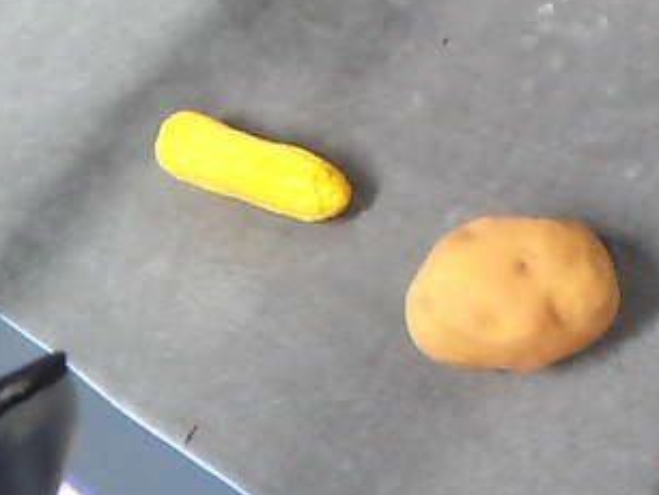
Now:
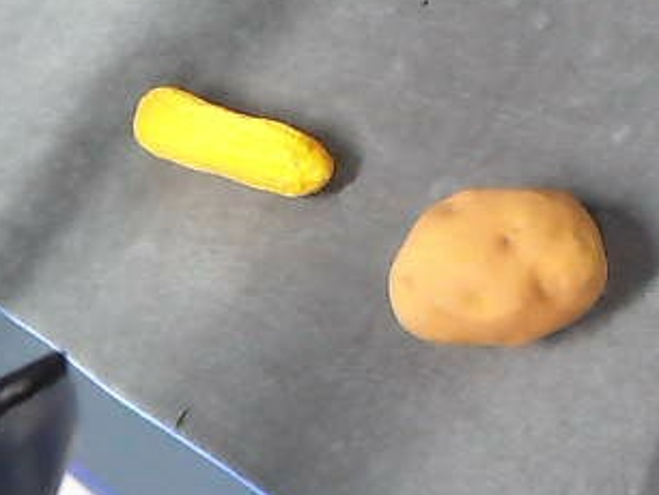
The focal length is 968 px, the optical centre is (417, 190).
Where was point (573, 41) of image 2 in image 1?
[589, 82]
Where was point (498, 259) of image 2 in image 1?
[515, 282]
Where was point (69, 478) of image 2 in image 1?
[71, 490]
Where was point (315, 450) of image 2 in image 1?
[324, 469]
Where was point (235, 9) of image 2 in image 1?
[258, 41]
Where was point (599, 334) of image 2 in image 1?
[609, 362]
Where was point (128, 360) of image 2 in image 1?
[138, 376]
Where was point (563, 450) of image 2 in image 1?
[570, 474]
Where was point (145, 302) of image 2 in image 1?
[158, 320]
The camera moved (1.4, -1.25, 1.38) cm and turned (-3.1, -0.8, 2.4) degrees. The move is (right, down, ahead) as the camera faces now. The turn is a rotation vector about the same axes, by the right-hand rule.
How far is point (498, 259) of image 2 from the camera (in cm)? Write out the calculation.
Same point in image 1: (515, 282)
Lens distortion: small
Corrected for the turn = (515, 282) rotated by (3.1, 0.8, -2.4) degrees = (531, 225)
Disparity in y = 225 − 259 = -34 px
Pixels from centre = 225 − 190 = 35 px
Depth = (focal length × move down − pixels from centre × move ahead) ÷ disparity = (968 × (-1.25) − 35 × 1.38) ÷ (-34) = (-1210 − 48.3) ÷ (-34) = -1258.3 ÷ (-34) = 37.0 cm
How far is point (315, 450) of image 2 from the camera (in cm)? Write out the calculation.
Same point in image 1: (324, 469)
Lens distortion: small
Corrected for the turn = (324, 469) rotated by (3.1, 0.8, -2.4) degrees = (349, 416)
Disparity in x = 349 − 315 = 34 px
Pixels from centre = 349 − 417 = -68 px
Depth = (focal length × move right − pixels from centre × move ahead) ÷ disparity = (968 × 1.4 − (-68) × 1.38) ÷ 34 = (1355.2 − (-93.84)) ÷ 34 = 1449.04 ÷ 34 = 42.6 cm
